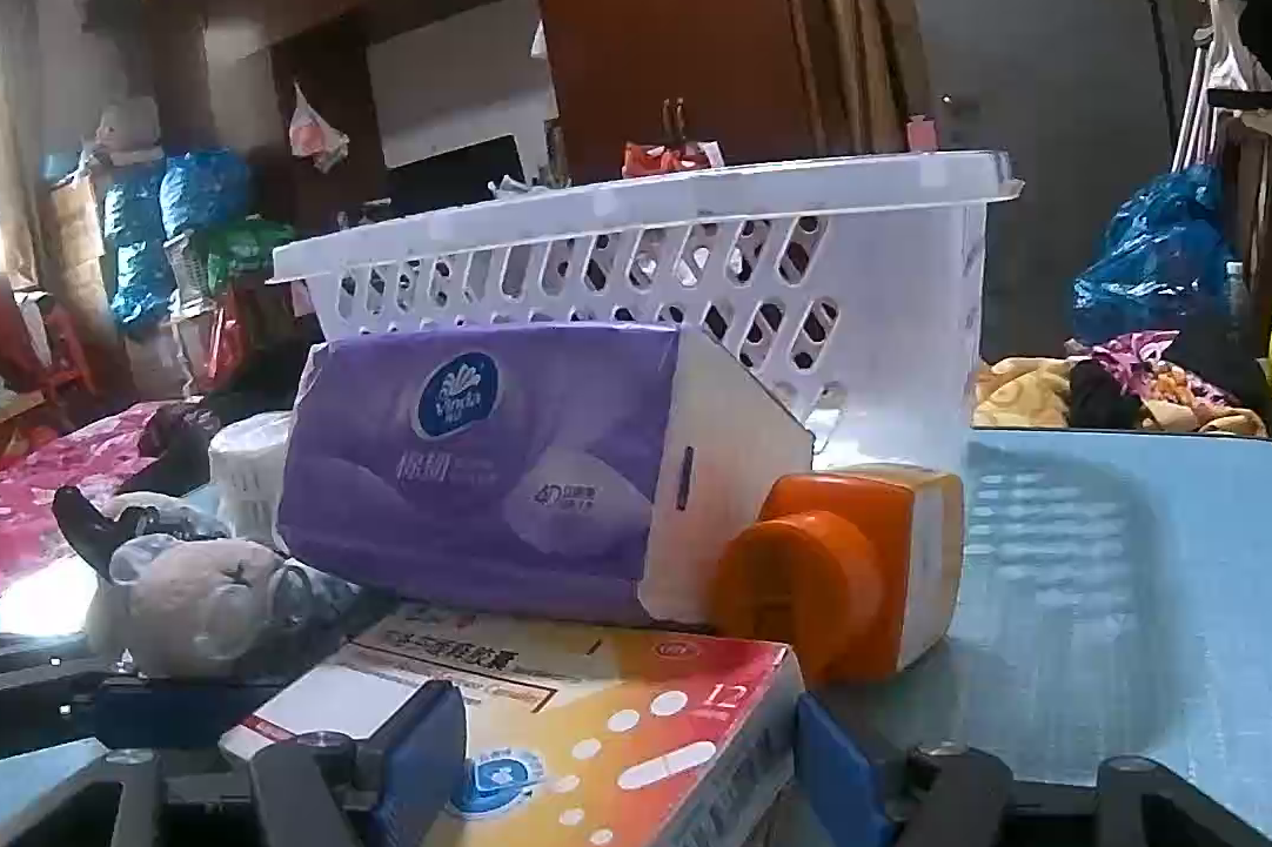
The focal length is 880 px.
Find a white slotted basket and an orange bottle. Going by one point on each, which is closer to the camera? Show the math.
White slotted basket: pixel (832, 273), depth ≈ 23.1 cm
Orange bottle: pixel (847, 569), depth ≈ 17.6 cm
Compare the depths: 17.6 < 23.1
Answer: orange bottle
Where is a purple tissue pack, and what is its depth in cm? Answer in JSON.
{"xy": [520, 469], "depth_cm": 18.5}
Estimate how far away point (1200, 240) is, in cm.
126.5
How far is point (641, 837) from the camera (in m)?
0.114
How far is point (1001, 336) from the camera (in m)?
2.503
